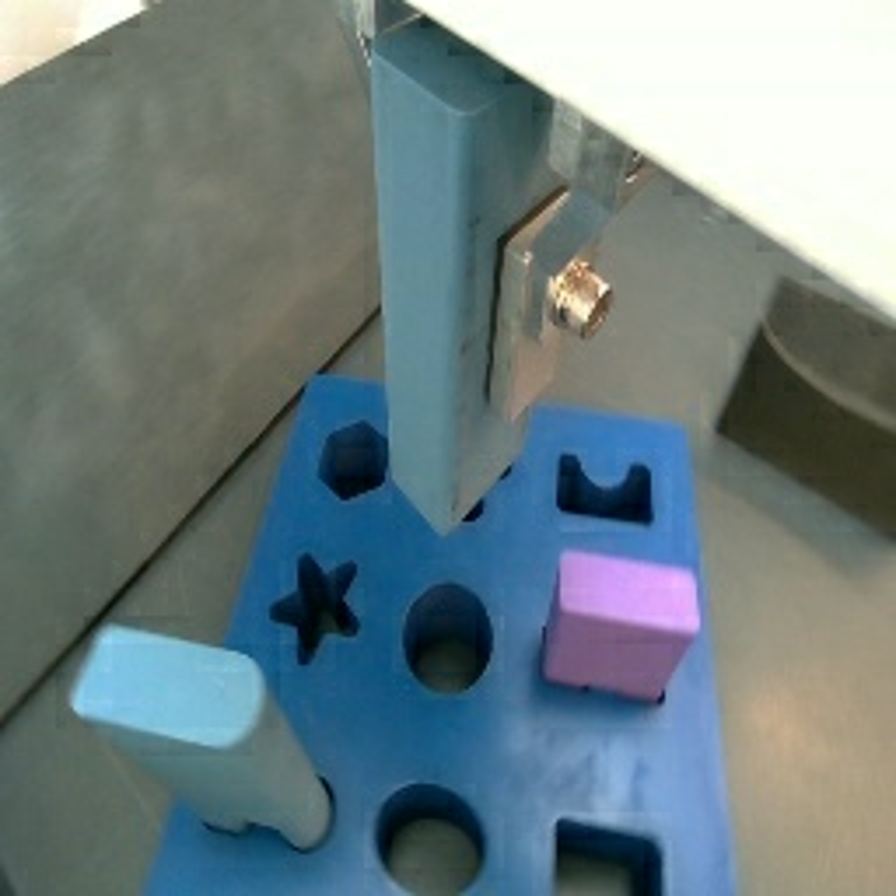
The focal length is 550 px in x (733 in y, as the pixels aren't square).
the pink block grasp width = 53 millimetres
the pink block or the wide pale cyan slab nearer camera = The wide pale cyan slab
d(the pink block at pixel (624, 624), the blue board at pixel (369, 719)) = 114 millimetres
